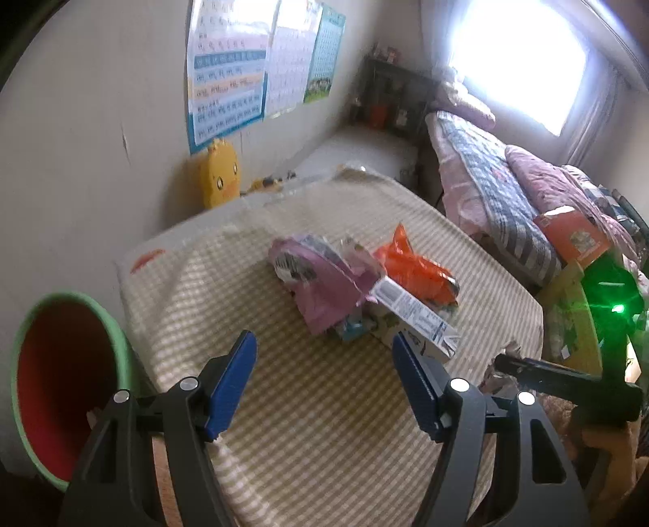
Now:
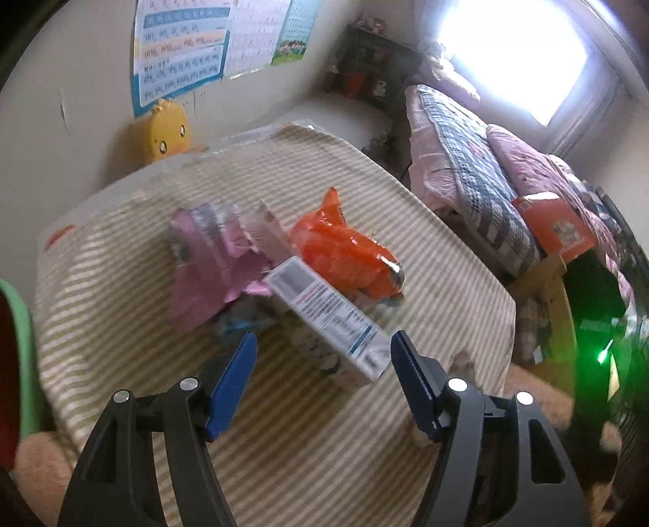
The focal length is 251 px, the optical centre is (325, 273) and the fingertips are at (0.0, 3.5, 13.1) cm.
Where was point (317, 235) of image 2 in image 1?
[393, 261]
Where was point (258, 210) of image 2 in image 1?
[346, 242]
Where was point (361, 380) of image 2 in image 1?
[442, 358]
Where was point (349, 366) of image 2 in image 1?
[433, 348]
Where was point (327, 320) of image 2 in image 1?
[415, 319]
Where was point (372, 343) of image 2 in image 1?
[445, 333]
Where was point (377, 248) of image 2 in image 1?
[438, 268]
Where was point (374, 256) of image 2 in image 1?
[437, 273]
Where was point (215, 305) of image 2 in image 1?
[344, 310]
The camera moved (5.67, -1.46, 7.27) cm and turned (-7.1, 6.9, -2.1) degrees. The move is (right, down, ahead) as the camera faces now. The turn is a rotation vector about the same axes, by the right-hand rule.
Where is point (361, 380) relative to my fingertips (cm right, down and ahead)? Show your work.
Same point in image 1: (442, 358)
Lens distortion: too large to triangulate
Estimated depth ≈ 16.1 cm
Right of the camera ≈ 2.5 cm
Down from the camera ≈ 7.4 cm
From the fingertips = (right, down, depth) - fingertips = (2.5, 7.4, 16.1) - (0.0, 3.5, 13.1) = (2.5, 3.9, 3.0) cm
Is that point where the fingertips would close? no
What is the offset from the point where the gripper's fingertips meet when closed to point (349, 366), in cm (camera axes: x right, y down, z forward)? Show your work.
Same point in image 1: (433, 348)
Lens distortion: too large to triangulate
Estimated depth ≈ 16.2 cm
Right of the camera ≈ 1.6 cm
Down from the camera ≈ 6.3 cm
From the fingertips = (right, down, depth) - fingertips = (1.6, 6.3, 16.2) - (0.0, 3.5, 13.1) = (1.6, 2.8, 3.1) cm
Is that point where the fingertips would close? no
